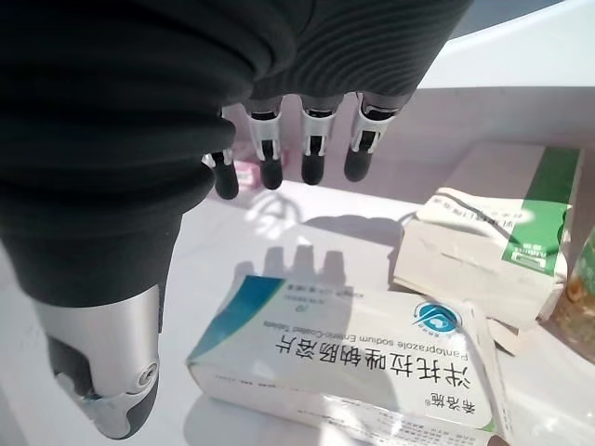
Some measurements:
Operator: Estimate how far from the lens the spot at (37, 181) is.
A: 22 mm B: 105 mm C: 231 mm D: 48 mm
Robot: D
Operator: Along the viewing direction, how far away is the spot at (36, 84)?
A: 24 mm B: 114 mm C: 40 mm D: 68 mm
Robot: C
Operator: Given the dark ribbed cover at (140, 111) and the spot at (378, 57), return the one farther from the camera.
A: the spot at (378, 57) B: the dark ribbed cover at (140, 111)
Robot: A
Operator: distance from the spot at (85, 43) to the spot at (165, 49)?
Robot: 10 mm.
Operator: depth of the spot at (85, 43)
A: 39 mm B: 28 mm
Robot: A
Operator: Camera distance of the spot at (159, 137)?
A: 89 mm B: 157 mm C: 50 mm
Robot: C
